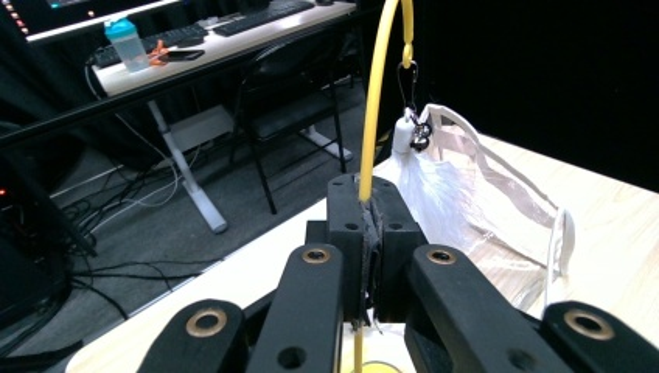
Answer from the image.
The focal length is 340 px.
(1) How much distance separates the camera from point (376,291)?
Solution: About 8.6 cm
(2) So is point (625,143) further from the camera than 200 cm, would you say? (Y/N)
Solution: N
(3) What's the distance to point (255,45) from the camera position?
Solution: About 115.8 cm
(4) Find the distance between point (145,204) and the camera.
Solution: About 184.2 cm
